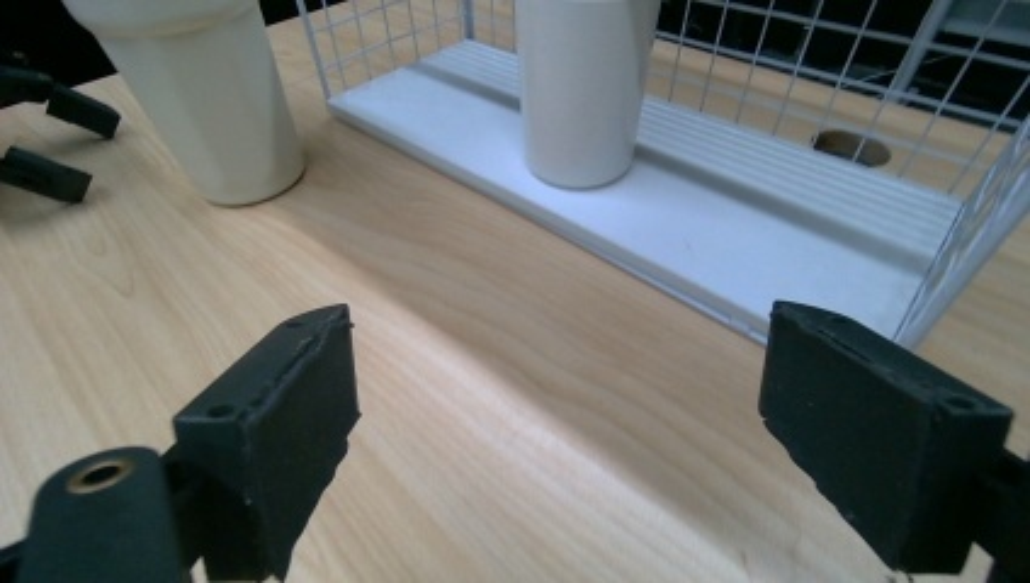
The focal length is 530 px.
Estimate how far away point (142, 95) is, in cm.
27.9
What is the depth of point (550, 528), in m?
0.189
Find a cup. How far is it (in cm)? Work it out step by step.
Location: (188, 47)
Edge pixels: (149, 113), (263, 32)
Apparent size = sqrt((263 - 149)^2 + (113 - 32)^2) = 140 px
True size ≈ 7.6 cm
Distance from the camera = focal length * true size / apparent size = 530 * 7.6 / 140 = 28.8 cm
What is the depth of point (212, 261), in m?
0.294
